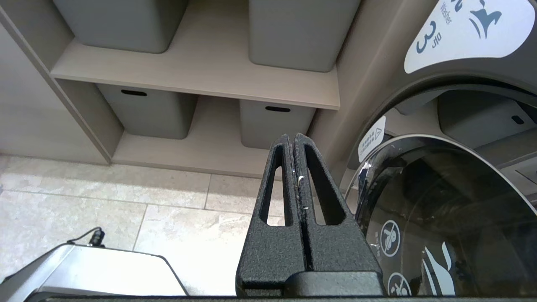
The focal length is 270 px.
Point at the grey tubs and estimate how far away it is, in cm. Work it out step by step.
Pixel: (268, 122)
Opposite edges: (240, 122), (307, 130)
Apparent size = sqrt((307 - 240)^2 + (130 - 122)^2) = 67 px
True size: about 23.1 cm
Depth = focal length * true size / apparent size = 270 * 23.1 / 67 = 93.1 cm
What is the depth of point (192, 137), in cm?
106.3
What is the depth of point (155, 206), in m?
0.945
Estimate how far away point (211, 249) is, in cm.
89.0
